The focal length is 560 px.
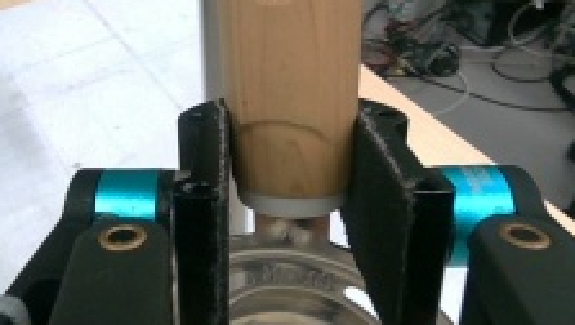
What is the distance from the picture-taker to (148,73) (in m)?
0.58

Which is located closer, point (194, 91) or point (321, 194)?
point (321, 194)

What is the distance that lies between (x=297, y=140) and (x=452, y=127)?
1533 millimetres

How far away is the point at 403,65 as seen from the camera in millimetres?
1732

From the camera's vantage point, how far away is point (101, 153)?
0.50 metres

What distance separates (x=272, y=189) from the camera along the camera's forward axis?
106 mm

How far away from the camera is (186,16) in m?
0.66

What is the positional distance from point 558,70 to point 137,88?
151.3 cm

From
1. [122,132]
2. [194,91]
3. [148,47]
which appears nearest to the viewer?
[122,132]

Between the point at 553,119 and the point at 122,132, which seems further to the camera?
the point at 553,119

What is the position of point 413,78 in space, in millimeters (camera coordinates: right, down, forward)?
(372, -252, 1704)

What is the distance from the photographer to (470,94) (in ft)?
5.48

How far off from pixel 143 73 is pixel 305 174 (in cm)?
51.5

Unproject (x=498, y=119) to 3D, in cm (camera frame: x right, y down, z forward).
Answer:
(57.3, -12.0, 159.4)

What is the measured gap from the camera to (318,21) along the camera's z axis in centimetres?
9.3

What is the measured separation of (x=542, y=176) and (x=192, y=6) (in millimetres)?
1099

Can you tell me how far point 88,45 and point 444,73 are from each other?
1311mm

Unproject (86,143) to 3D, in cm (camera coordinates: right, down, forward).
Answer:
(-18.8, -1.8, 50.8)

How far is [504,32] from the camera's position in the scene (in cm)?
177.9

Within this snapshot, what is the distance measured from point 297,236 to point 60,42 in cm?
58.6

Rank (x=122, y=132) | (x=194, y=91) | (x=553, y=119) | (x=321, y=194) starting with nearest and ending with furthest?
(x=321, y=194)
(x=122, y=132)
(x=194, y=91)
(x=553, y=119)

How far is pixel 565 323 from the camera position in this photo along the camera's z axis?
0.181 ft
